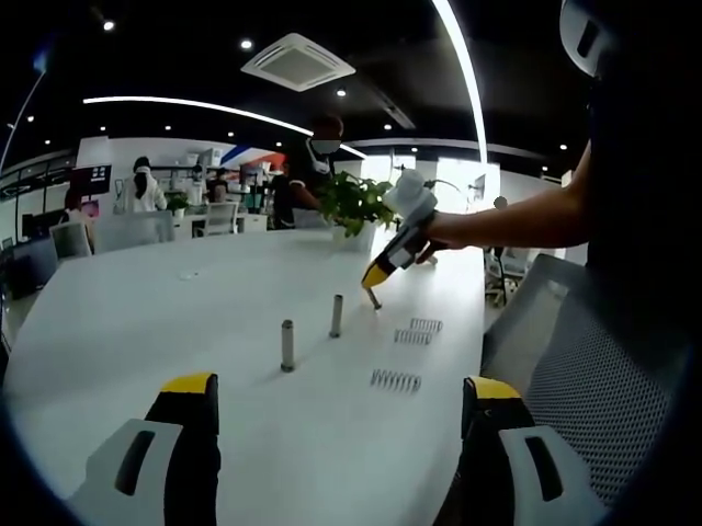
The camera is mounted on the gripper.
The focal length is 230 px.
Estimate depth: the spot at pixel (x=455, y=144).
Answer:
382 cm.
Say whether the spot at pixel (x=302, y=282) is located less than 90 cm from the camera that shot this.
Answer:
Yes.
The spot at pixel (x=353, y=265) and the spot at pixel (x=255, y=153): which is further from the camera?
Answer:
The spot at pixel (x=255, y=153).
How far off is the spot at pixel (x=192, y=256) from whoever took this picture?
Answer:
63 cm.
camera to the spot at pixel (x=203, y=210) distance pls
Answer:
285 cm.
